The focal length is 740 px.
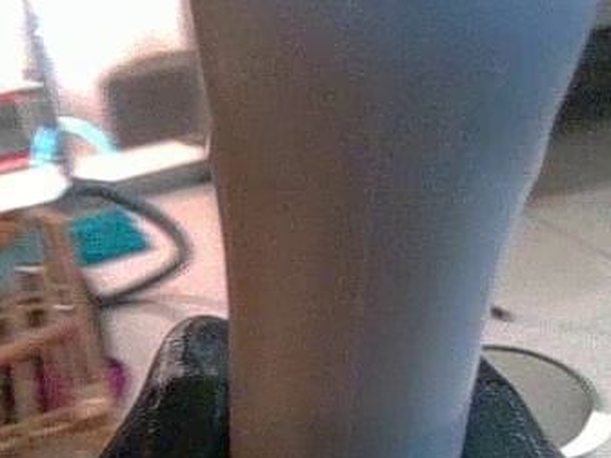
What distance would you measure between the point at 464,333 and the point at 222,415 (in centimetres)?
2.3

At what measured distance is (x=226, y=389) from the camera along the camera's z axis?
6.6cm

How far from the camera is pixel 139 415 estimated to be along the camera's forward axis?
68 mm

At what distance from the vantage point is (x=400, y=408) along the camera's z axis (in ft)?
0.179

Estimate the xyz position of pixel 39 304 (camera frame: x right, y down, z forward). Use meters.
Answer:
(-0.305, 0.087, 0.831)

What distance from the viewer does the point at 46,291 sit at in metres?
0.854

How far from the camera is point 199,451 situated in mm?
61

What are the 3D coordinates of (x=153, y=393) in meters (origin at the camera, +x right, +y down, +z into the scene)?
(-0.015, 0.016, 0.071)

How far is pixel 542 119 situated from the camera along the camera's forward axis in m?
0.063

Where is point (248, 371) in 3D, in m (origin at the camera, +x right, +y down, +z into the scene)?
(-0.005, 0.011, 0.058)

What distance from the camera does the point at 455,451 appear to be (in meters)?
0.060

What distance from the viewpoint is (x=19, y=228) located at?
102.9 cm

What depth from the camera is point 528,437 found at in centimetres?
6.9
